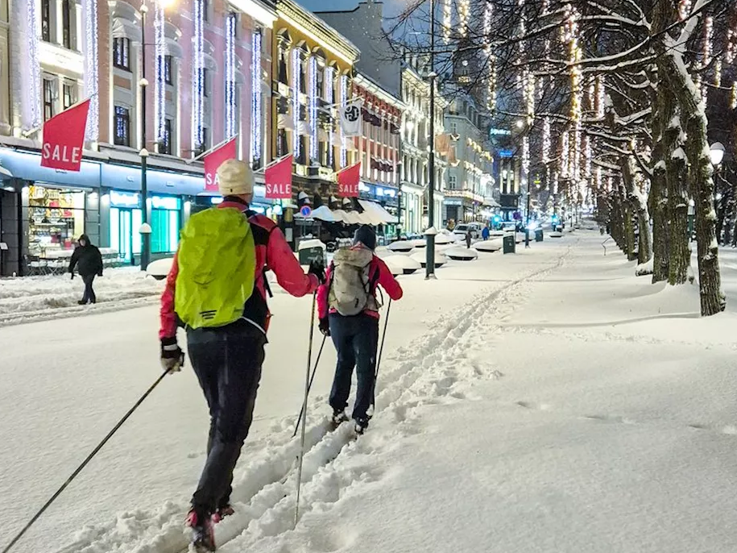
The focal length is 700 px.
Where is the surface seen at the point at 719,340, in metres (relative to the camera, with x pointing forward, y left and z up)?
(9.06, -4.63, -0.85)

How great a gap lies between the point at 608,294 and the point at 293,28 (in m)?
33.3

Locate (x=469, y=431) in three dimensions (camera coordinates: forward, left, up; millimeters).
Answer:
(5319, -772, -1176)

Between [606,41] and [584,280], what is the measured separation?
6822 mm

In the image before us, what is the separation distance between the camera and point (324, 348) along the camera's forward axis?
390 inches

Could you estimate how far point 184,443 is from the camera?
214 inches

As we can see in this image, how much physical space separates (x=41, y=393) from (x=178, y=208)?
26911 millimetres

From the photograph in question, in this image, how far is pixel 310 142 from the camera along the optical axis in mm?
45300

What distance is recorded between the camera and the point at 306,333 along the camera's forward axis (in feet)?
36.4

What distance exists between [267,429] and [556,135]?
25658 mm

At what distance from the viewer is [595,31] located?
13.7 m

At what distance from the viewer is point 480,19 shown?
12.7 metres

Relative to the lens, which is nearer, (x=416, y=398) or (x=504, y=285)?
(x=416, y=398)

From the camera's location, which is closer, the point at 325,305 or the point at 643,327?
the point at 325,305

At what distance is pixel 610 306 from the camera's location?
13.4m

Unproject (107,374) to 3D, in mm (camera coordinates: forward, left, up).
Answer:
(8049, 2901, -1090)

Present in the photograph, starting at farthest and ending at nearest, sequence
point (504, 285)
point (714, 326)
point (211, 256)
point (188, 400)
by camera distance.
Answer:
1. point (504, 285)
2. point (714, 326)
3. point (188, 400)
4. point (211, 256)

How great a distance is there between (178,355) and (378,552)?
144 cm

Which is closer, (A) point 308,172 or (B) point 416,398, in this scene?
(B) point 416,398

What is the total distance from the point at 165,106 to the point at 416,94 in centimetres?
4519

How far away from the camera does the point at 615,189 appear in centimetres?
3668

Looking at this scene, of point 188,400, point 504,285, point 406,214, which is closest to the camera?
point 188,400

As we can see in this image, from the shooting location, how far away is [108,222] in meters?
27.8
